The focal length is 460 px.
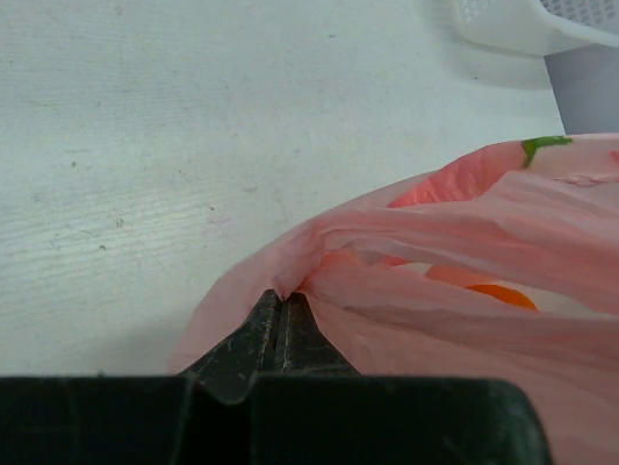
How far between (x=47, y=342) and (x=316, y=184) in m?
0.235

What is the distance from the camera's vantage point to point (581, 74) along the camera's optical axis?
691mm

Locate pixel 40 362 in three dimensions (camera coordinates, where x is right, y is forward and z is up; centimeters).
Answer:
(-15.6, 25.6, -7.5)

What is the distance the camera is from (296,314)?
4.75 inches

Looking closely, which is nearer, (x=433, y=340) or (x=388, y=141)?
(x=433, y=340)

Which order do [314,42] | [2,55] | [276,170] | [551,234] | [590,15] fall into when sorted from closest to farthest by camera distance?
[551,234]
[2,55]
[276,170]
[314,42]
[590,15]

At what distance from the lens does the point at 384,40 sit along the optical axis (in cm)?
48.2

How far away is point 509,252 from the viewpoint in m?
0.154

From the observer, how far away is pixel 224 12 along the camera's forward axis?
14.73 inches

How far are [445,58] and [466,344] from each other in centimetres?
46.0

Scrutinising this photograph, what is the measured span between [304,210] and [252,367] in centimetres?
30.2

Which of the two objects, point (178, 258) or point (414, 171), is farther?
point (414, 171)

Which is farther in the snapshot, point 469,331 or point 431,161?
point 431,161

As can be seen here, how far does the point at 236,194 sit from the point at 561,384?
9.99 inches

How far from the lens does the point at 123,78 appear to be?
31.6 centimetres

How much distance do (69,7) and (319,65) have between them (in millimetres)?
207

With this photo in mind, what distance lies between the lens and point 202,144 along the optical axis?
0.342 metres

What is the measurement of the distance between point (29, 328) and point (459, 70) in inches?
20.15

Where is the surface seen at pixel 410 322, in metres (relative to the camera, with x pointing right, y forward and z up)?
(0.035, 0.156, -0.031)

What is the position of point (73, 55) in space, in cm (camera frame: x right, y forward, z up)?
(-15.5, 30.0, 11.6)

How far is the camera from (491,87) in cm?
58.4

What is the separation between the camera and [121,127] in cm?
30.9

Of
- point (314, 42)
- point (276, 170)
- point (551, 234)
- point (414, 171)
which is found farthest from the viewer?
point (414, 171)
